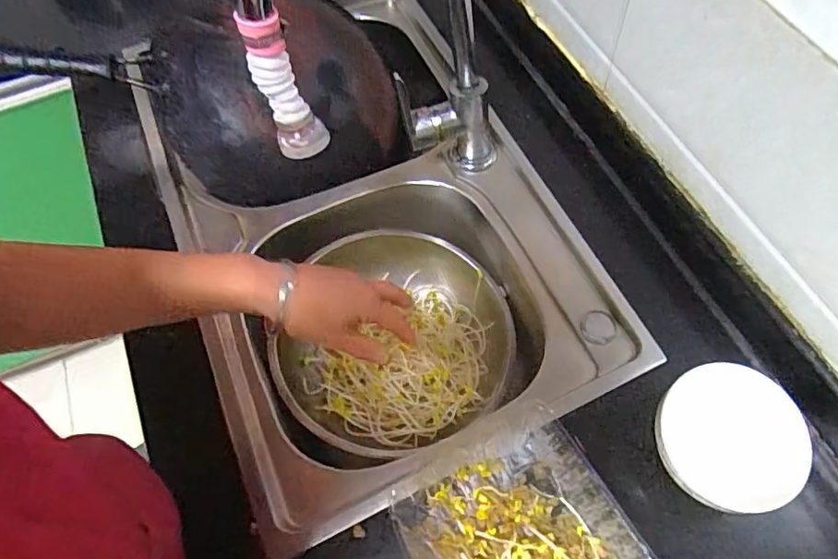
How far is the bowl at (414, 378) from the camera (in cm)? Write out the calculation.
Endpoints: (266, 344), (515, 344)
Actual span ≈ 31.2 cm
Span in the image = 515 - 266 = 249 px
Focal length ≈ 520 px
Depth = focal length × actual span / span in the image = 520 × 31.2 / 249 = 65.2 cm
